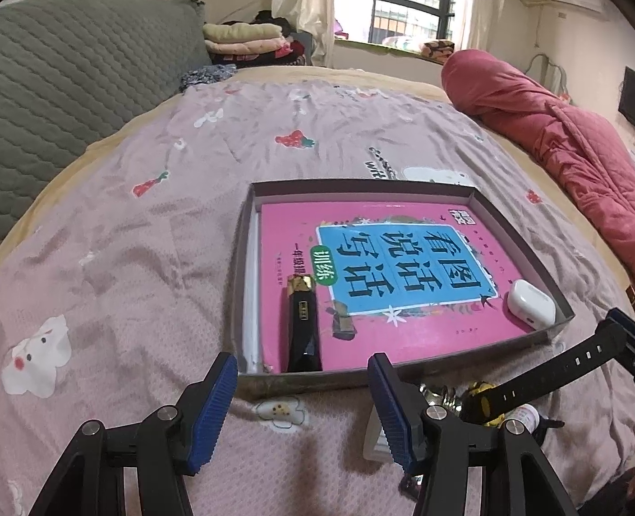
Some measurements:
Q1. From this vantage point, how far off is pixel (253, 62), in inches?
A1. 56 in

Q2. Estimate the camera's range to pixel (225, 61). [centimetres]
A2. 139 cm

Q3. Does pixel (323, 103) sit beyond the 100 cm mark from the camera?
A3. nope

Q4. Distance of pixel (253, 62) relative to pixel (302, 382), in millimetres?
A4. 1882 mm

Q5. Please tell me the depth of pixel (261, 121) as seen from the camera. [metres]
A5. 0.53 m

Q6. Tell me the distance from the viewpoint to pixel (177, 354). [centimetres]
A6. 17 cm

